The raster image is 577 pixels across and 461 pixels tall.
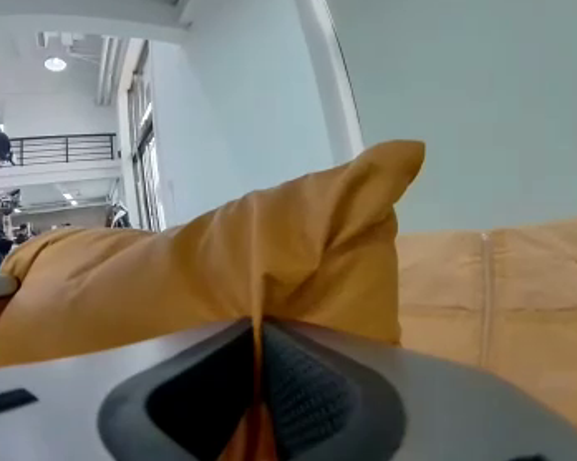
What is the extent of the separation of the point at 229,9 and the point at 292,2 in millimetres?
591

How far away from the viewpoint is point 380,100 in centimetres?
88.4

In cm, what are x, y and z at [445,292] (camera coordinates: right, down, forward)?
(42.6, 17.5, 63.9)

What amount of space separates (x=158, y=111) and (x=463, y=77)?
9.091 ft

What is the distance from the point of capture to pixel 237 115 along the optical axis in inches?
50.17

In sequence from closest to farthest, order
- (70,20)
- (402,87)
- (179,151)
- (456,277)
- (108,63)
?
(456,277) < (402,87) < (70,20) < (179,151) < (108,63)

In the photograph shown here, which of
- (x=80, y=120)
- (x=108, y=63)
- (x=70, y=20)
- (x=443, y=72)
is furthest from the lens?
(x=80, y=120)

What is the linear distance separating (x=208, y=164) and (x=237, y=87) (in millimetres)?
609

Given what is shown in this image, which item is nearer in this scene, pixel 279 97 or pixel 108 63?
pixel 279 97

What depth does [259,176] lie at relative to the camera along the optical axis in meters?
1.231

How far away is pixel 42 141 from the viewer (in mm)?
4298

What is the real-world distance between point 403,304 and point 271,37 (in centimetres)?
121.7

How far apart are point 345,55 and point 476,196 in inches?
30.05

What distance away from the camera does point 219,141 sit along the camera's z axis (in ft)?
4.814

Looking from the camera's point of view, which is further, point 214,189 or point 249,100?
point 214,189

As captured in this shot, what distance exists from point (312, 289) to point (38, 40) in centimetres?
638.3

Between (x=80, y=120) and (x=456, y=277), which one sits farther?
(x=80, y=120)

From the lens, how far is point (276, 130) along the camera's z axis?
1076mm

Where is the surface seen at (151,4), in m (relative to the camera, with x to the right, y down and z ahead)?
(-1.045, -1.790, 1.314)

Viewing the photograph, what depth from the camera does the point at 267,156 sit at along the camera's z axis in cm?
115.4

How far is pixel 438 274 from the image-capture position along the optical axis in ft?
2.123

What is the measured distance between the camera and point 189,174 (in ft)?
6.276

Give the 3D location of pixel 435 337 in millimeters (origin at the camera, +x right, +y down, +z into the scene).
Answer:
(427, 314, 674)
